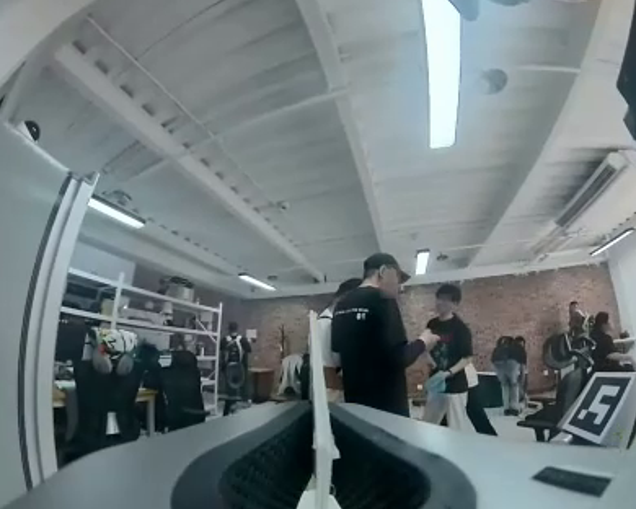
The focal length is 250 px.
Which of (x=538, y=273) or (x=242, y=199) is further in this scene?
(x=538, y=273)

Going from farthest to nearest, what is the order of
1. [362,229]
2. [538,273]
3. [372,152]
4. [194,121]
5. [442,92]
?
[538,273], [362,229], [372,152], [194,121], [442,92]

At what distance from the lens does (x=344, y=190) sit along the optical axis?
2.913 meters

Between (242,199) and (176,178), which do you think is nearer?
(176,178)

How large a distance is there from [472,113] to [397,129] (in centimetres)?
68.0

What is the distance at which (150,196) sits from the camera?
9.261ft

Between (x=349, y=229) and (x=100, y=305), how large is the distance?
11.821ft

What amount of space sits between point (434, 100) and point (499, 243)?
3961 mm

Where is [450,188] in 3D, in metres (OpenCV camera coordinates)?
(1.627, -0.835, 2.811)

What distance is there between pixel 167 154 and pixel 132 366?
1.789 m

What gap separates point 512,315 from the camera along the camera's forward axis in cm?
429.9

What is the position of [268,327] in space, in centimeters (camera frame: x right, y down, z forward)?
(-104.2, 150.8, 496.3)

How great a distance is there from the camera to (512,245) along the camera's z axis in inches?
162.43

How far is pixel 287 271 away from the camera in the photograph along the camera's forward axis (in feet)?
17.682

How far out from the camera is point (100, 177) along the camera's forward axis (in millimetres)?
2351

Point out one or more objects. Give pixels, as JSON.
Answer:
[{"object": "card", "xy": [317, 366]}]

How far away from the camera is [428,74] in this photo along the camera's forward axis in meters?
1.152

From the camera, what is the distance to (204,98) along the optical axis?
1.708 meters
